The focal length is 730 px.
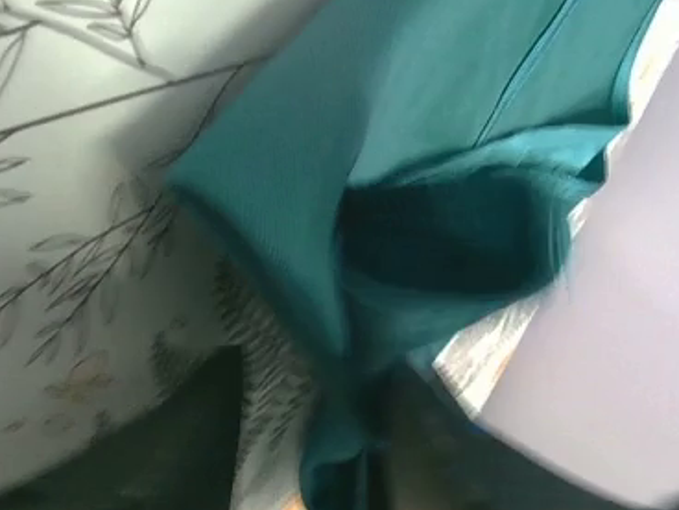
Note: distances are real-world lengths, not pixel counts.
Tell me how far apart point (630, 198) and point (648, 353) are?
0.13 metres

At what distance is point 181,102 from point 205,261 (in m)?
0.04

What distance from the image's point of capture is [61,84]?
3.43 inches

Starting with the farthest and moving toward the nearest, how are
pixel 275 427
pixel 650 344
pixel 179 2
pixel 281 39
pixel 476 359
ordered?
pixel 650 344 → pixel 476 359 → pixel 275 427 → pixel 281 39 → pixel 179 2

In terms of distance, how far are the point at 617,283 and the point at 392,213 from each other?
19.61 inches

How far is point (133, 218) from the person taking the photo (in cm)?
11.1

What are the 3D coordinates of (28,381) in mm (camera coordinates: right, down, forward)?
(-48, 20, 110)

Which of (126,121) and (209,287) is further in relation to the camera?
(209,287)

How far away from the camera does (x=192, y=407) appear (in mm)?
107

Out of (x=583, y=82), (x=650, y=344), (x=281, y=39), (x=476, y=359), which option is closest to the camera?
(x=281, y=39)

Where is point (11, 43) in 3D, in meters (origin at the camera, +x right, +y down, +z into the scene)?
(-0.036, -0.023, 0.079)

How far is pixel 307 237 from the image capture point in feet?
0.40

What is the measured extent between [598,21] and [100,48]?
0.716ft

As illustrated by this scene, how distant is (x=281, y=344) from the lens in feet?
0.62

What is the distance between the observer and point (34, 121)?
0.09 metres

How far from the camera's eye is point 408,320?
14.4cm

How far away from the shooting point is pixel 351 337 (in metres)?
0.14

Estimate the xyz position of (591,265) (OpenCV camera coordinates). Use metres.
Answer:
(0.214, 0.009, 0.622)

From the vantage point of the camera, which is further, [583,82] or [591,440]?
[591,440]

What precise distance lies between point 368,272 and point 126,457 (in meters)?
0.08

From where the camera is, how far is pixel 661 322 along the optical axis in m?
0.60

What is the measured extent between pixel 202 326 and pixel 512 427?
611 millimetres

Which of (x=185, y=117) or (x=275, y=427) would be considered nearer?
(x=185, y=117)
